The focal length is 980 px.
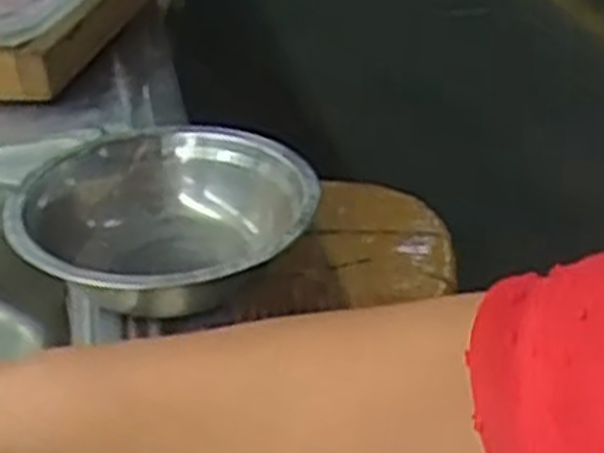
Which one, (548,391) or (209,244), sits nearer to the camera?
(548,391)

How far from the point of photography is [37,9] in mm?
886

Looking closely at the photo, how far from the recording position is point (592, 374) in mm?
250

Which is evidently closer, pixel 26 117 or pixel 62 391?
pixel 62 391

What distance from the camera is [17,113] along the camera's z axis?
78.1cm

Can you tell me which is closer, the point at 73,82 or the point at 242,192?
the point at 242,192

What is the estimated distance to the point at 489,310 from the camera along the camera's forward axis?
31.2cm

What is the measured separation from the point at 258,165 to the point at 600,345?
36.5 cm

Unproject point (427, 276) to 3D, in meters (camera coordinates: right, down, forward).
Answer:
(0.128, 0.051, 0.999)

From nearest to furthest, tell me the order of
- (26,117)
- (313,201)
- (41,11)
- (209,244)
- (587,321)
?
(587,321)
(313,201)
(209,244)
(26,117)
(41,11)

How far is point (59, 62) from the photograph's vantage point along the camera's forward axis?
0.768 metres

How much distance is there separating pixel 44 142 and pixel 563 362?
1.815 ft

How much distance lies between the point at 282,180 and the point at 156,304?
0.109m

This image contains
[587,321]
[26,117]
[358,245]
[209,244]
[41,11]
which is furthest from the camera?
[358,245]

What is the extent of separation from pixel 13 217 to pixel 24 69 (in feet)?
0.959

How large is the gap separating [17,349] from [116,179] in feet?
0.519

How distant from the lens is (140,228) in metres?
0.606

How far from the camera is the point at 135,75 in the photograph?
0.858 m

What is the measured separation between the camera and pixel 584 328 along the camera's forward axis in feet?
0.843

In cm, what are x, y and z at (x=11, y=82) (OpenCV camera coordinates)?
(-23.2, -11.6, 78.8)

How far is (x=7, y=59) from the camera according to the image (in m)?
0.779

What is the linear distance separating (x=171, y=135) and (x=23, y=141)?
20.3 centimetres

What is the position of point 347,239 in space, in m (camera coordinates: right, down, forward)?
(0.049, 0.015, 1.071)
